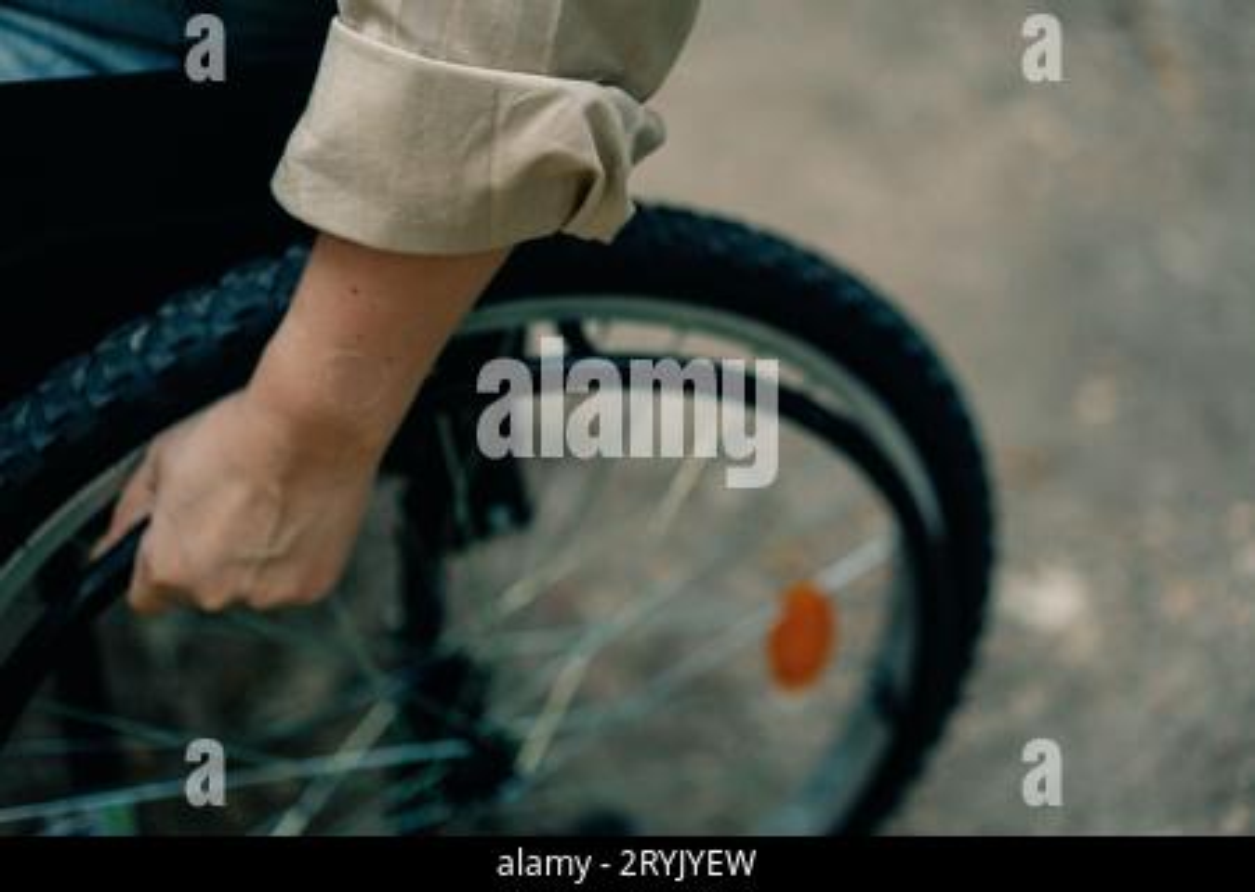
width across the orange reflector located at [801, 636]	4 centimetres
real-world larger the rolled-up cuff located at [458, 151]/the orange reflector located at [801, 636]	the rolled-up cuff
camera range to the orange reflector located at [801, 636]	154 centimetres
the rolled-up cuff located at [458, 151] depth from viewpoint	101 centimetres
